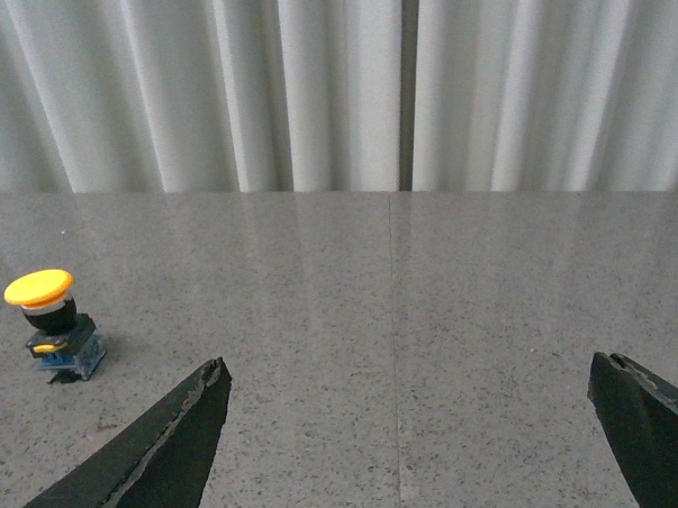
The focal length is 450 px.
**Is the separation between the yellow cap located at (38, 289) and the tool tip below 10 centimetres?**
no

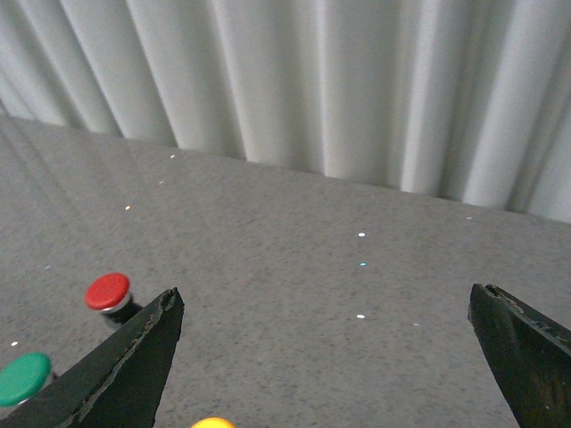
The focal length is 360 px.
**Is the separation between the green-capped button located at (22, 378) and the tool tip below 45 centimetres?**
yes

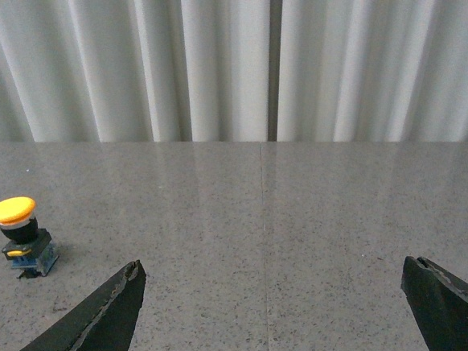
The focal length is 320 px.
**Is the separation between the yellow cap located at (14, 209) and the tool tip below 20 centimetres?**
no

